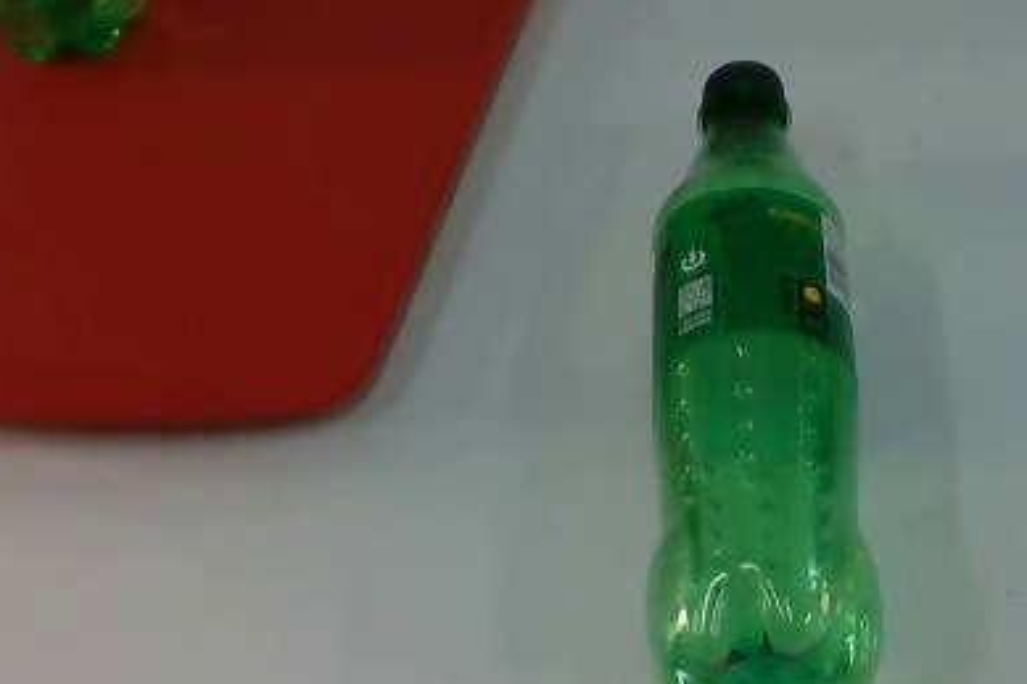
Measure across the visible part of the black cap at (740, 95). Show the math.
Actual size ≈ 2.7 cm
Opposite edges: (703, 95), (782, 95)
Size in the image = 782 − 703 = 79 px
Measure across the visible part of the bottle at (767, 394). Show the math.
Actual size ≈ 5.7 cm
Opposite edges: (656, 394), (856, 394)
Size in the image = 856 − 656 = 200 px
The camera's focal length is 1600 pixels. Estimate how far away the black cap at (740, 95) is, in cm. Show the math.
Distance = focal length × actual size / size in the image = 1600 × 2.7 / 79 = 54.7 cm
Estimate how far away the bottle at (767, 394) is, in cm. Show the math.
Distance = focal length × actual size / size in the image = 1600 × 5.7 / 200 = 45.6 cm
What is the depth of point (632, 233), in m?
0.56
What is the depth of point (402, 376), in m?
0.53
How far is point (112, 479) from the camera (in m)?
0.51
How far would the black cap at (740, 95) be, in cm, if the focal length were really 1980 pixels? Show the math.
Distance = focal length × actual size / size in the image = 1980 × 2.7 / 79 = 67.7 cm
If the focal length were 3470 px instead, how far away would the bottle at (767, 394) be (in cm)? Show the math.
Distance = focal length × actual size / size in the image = 3470 × 5.7 / 200 = 98.9 cm
